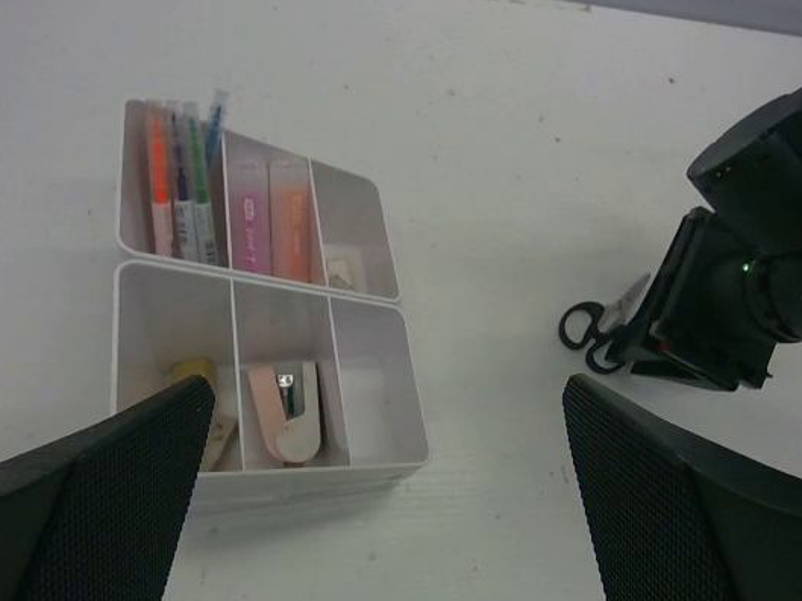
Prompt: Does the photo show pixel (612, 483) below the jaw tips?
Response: Yes.

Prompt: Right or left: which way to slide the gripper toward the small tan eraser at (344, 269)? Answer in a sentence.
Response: To center on the small tan eraser at (344, 269), the arm must translate left.

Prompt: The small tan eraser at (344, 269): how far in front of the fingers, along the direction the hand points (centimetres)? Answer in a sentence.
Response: Counting only the direction the gripper points, the small tan eraser at (344, 269) is ahead of the jaw tips by 21.9 centimetres.

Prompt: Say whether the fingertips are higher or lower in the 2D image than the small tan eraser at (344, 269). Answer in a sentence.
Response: In the 2D image, the fingertips appear lower than the small tan eraser at (344, 269).

